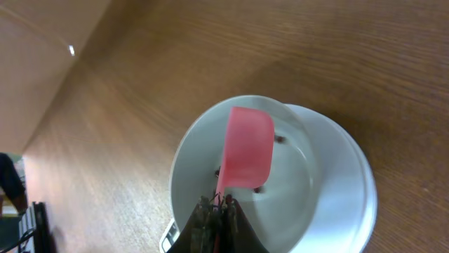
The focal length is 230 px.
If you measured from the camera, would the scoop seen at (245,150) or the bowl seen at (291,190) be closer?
scoop
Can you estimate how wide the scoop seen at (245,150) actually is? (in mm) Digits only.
24
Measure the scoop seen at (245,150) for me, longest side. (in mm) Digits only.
39
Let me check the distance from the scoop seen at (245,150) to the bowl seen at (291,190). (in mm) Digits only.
87
